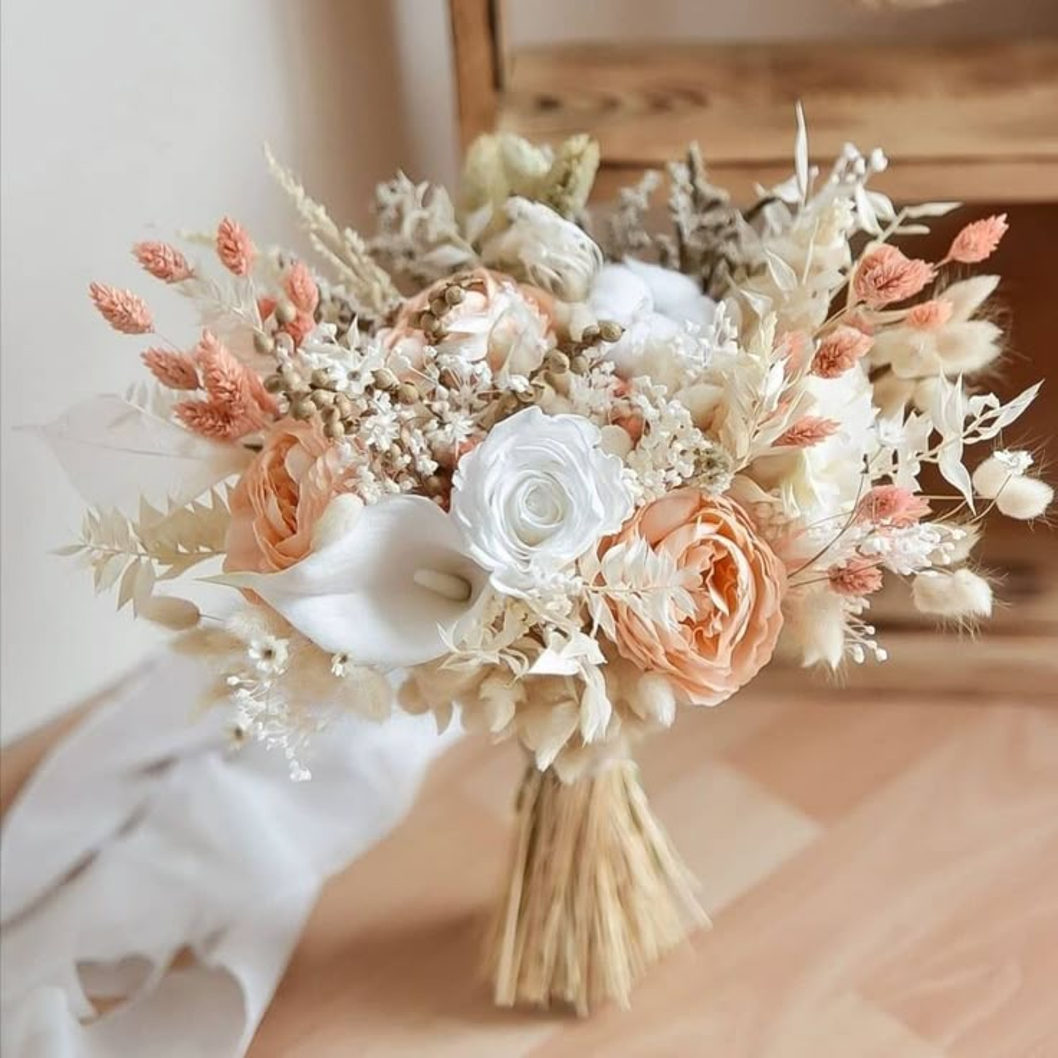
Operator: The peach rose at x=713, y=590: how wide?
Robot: I'd estimate 7.0 cm.
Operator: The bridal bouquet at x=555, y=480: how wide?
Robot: I'd estimate 32.0 cm.
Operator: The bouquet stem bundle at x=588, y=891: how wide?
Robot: I'd estimate 8.0 cm.
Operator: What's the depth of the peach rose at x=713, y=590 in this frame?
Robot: It's about 70.6 cm away.
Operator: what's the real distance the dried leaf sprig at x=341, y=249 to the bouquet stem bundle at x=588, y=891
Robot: That's roughly 26.3 cm.
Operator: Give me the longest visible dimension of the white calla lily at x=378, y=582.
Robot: Somewhere around 8.6 cm.
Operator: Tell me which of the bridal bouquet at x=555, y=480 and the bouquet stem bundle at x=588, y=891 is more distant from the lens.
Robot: The bouquet stem bundle is the more distant one.
